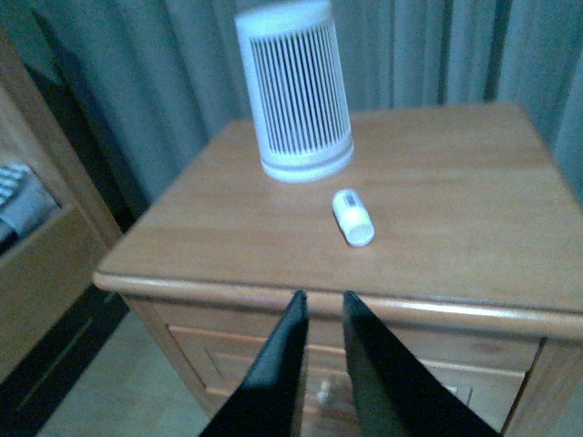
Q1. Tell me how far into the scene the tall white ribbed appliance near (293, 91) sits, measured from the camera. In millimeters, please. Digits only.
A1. 436

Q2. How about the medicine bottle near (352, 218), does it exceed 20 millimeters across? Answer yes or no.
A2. yes

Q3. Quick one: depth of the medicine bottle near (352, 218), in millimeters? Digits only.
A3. 364

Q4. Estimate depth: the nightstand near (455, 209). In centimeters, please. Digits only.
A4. 39.7

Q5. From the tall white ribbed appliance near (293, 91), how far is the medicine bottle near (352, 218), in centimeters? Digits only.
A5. 18.0

